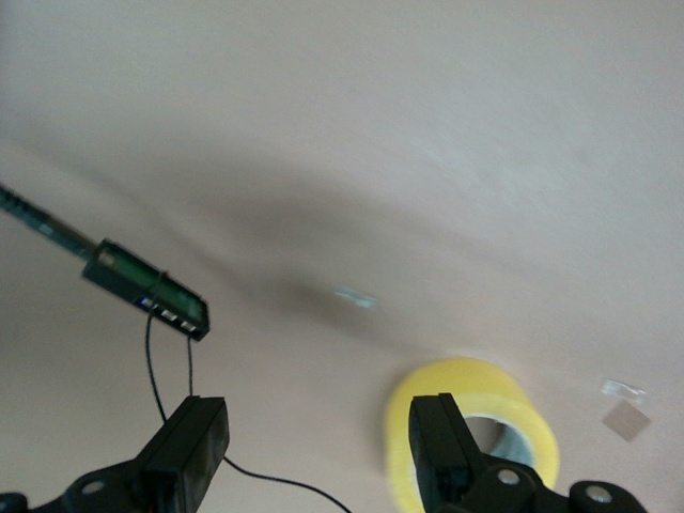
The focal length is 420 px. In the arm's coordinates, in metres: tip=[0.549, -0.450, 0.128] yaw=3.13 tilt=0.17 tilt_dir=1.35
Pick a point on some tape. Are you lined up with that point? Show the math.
Tape: pixel (485, 392)
Where the gripper would land: (337, 301)
Error right in the image ≈ 0.095 m
Error up in the image ≈ -0.046 m
Image right, in the arm's axes = (cos(yaw), sin(yaw)) = (cos(3.13), sin(3.13)) = (-1.000, 0.012)
Image up, in the arm's axes = (-sin(yaw), cos(yaw)) = (-0.012, -1.000)
Move = error right × image right + error up × image up = 0.095 × (-1.000, 0.012) + (-0.046) × (-0.012, -1.000) = (-0.094, 0.047) m
Target = tip + move = (0.549, -0.450) + (-0.094, 0.047) = (0.455, -0.403) m
Distance to move = √((-0.094)² + 0.047²) = 0.105 m
Lined up (within 0.02 m)? 0.105 ≥ 0.02, so no
